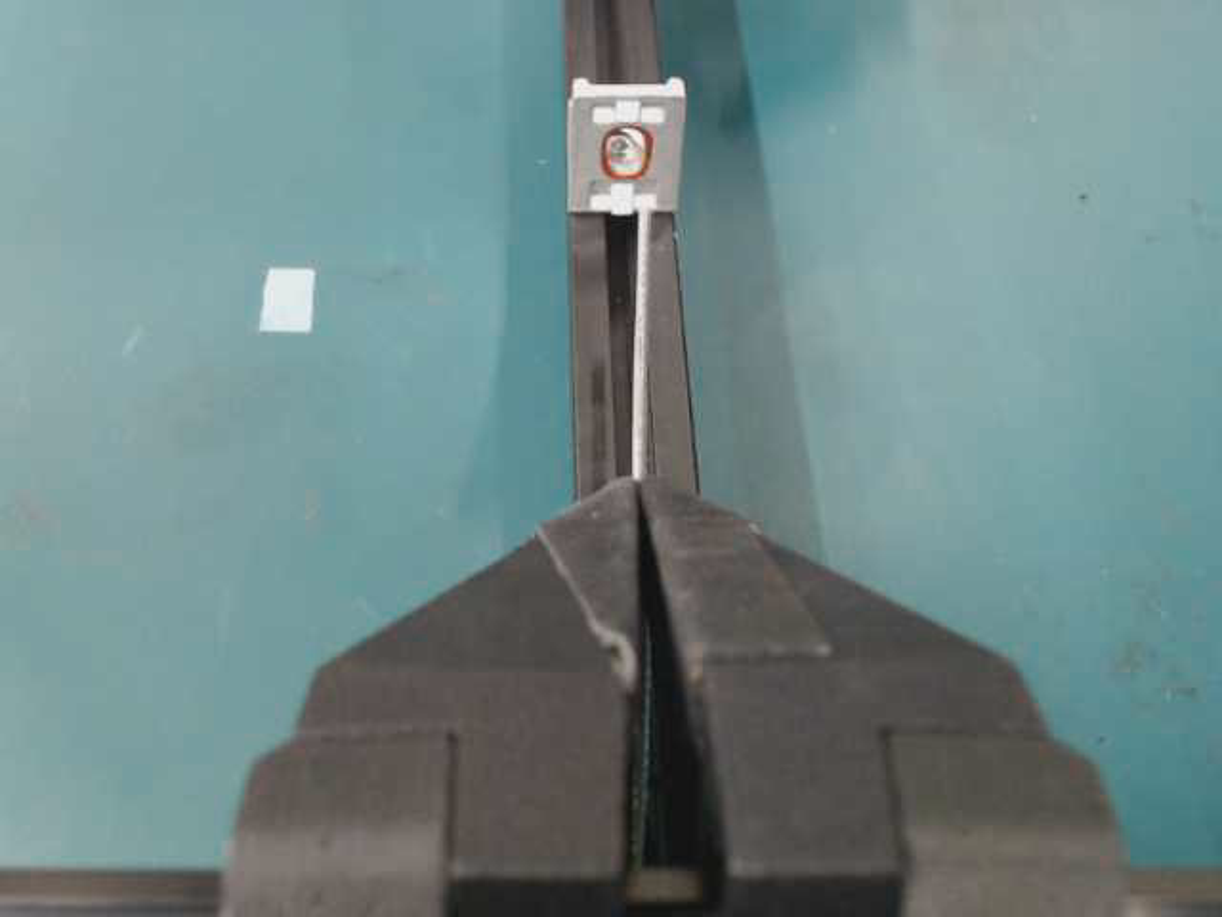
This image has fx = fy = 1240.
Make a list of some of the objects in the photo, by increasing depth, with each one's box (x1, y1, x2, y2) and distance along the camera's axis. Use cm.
1. silver metal bracket: [567, 78, 685, 216], 21.6 cm
2. black metal rail: [565, 0, 699, 499], 26.2 cm
3. white square sticker: [260, 267, 315, 332], 26.6 cm

